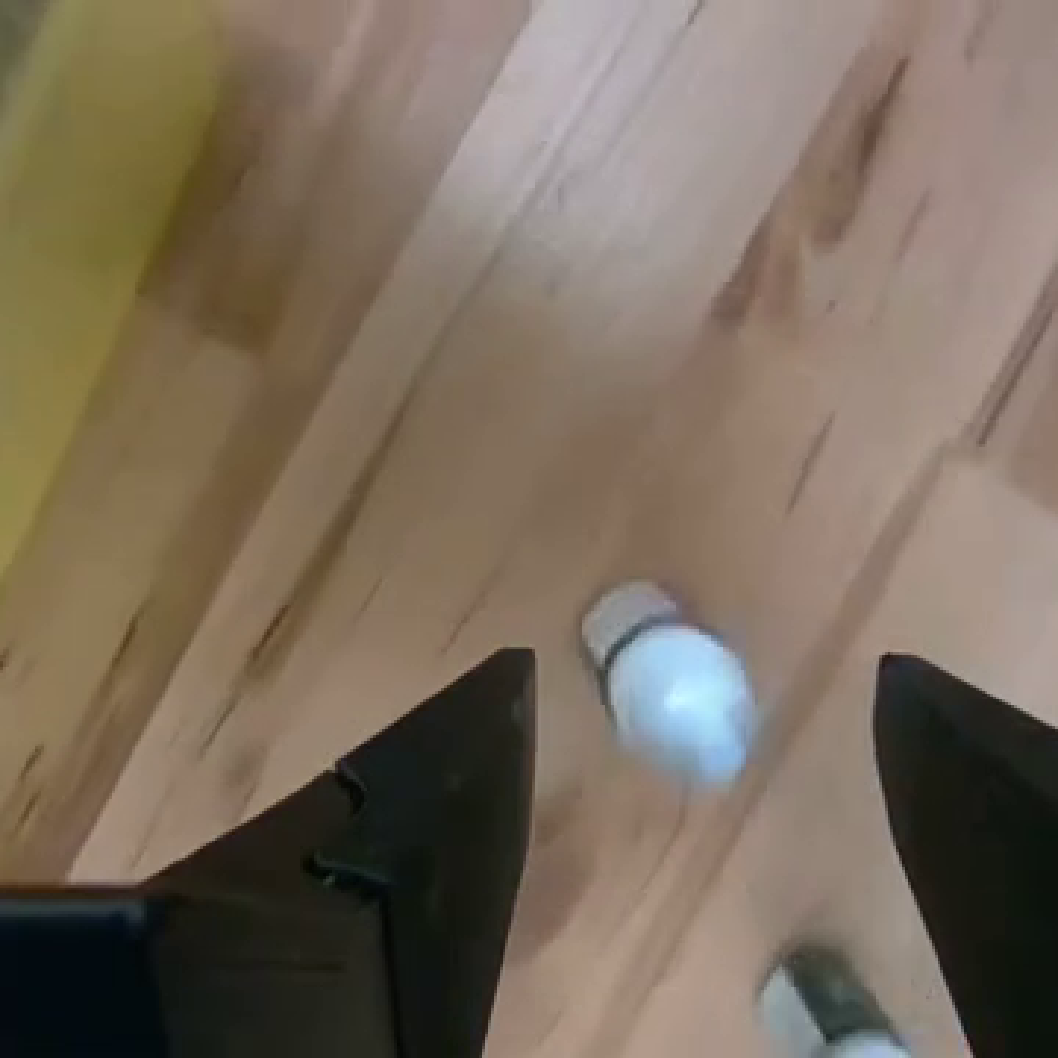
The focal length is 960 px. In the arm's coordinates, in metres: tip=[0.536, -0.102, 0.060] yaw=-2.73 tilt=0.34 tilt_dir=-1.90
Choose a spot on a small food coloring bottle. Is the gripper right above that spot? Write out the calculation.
Small food coloring bottle: at (668, 686)
Where the gripper would land: (709, 691)
Gap right in the image ≈ -0.004 m
Gap up in the image ≈ 0.000 m
Image right, in the arm's axes = (cos(yaw), sin(yaw)) = (cos(-2.73), sin(-2.73)) = (-0.916, -0.400)
Image up, in the arm's axes = (-sin(yaw), cos(yaw)) = (0.400, -0.916)
Move = gap right × image right + gap up × image up = -0.004 × (-0.916, -0.400) + 0.000 × (0.400, -0.916) = (0.004, 0.002) m
Goal = tip + move = (0.536, -0.102) + (0.004, 0.002) = (0.540, -0.100) m
Distance to move = √(0.004² + 0.002²) = 0.004 m
Lined up (within 0.02 m)? 0.004 < 0.02, so yes
